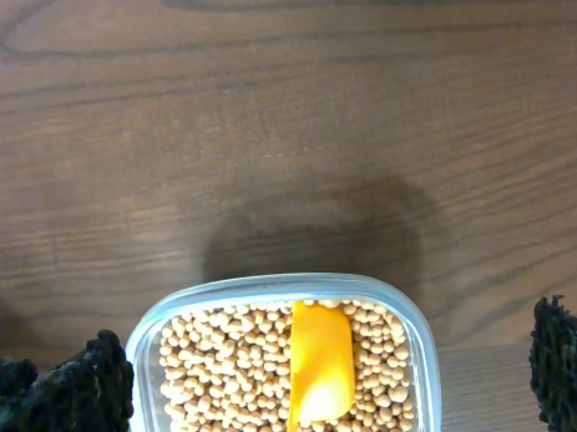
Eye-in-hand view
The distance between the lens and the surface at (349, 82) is 262 mm.
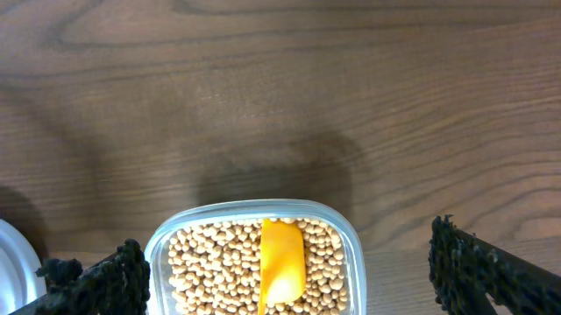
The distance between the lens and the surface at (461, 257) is 76 mm.
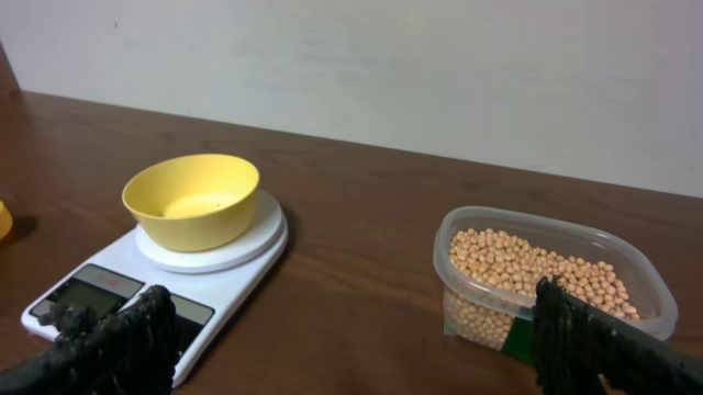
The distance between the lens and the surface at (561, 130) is 518 mm.
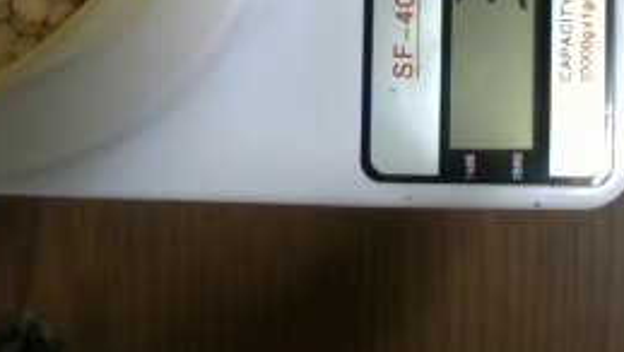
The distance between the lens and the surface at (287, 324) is 201 mm.
